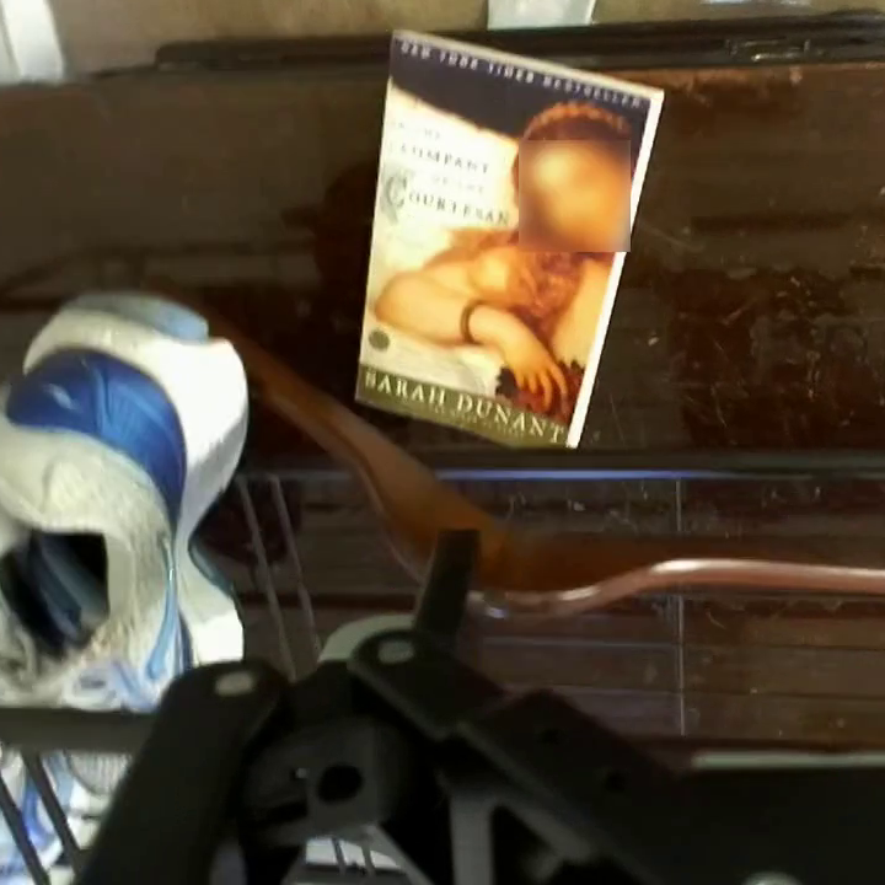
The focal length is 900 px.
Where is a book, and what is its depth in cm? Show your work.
Pixel: (518, 133)
Opposite edges: (442, 424), (530, 59)
Apparent span = √((530 − 442)² + (424 − 59)²) = 375 px
Actual span ≈ 21.6 cm
Depth = focal length × actual span ÷ apparent span = 900 × 21.6 ÷ 375 = 51.8 cm
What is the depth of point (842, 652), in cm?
59.5
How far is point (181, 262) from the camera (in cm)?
55.1
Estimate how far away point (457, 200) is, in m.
0.493
